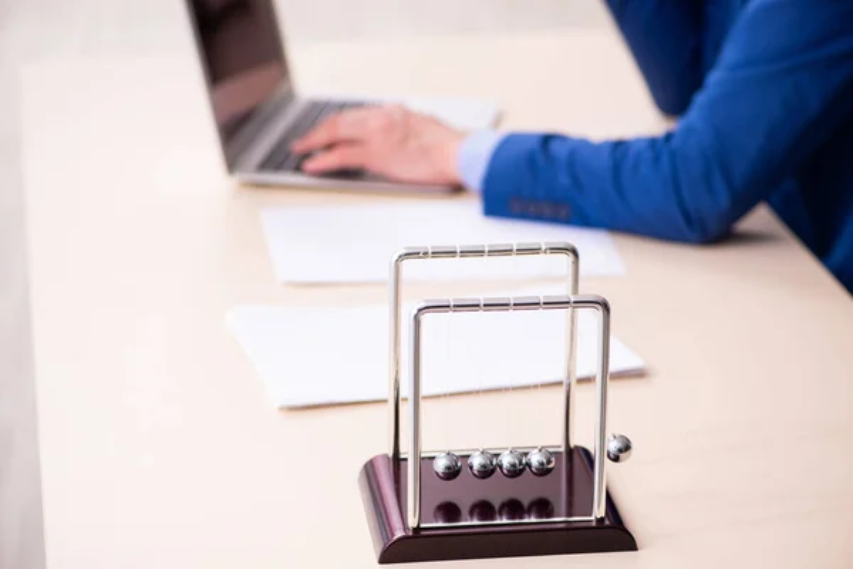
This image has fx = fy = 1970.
1. What distance is the point at (303,369) from the camera at?
1.60 m.
2. What distance is the laptop keyboard from the camera at?
2.15 m.
3. What distance is the newton's cradle near (494,477) from the camera at?
1.41 m.
4. What distance is the white paper sheet near (449,352) from the camera at?
1.64 m.
5. What distance is the wooden base of newton's cradle near (484,507) from the camera at?
1.38 m.
6. What distance is the point at (226,371) from the camera at?
1.60 m.
